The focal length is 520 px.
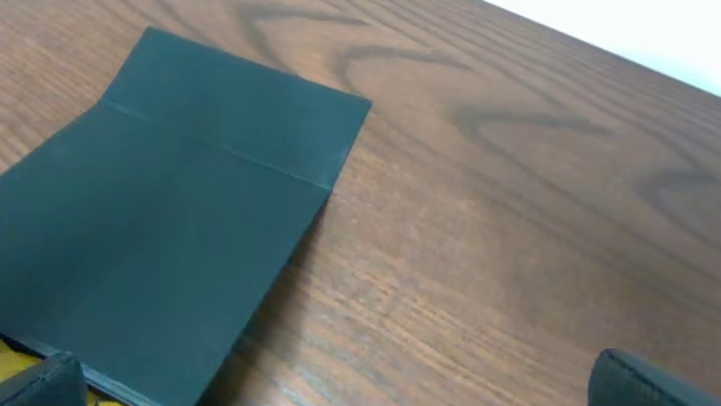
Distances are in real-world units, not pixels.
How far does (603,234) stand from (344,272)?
17.6 centimetres

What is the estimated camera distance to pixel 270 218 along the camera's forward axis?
1.103 ft

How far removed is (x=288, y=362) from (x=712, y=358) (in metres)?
0.263

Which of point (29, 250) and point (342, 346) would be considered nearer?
point (29, 250)

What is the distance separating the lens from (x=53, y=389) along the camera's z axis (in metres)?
0.085

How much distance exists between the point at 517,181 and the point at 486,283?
3.04 inches

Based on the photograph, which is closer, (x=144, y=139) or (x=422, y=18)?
(x=144, y=139)

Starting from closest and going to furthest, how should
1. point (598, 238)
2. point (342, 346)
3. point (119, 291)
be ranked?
point (119, 291) → point (342, 346) → point (598, 238)

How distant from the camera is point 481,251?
355 millimetres

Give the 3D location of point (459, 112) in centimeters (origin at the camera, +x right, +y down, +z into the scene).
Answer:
(7.3, -6.7, 39.0)

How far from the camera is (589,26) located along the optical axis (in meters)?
0.411

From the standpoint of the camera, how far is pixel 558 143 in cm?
38.0

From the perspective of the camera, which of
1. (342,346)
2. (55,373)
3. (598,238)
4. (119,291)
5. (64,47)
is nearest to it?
(55,373)

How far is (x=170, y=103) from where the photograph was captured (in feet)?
1.275

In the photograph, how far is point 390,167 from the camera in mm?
376

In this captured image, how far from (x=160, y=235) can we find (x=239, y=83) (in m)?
0.149

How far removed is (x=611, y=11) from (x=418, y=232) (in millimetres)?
221

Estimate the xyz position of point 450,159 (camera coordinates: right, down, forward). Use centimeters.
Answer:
(6.4, -3.2, 37.8)

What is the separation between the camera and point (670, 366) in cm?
32.9

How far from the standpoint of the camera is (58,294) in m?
0.268

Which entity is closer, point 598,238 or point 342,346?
point 342,346

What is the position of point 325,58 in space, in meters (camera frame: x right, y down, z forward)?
(-0.028, -0.114, 0.408)

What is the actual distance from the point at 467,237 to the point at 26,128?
348 millimetres
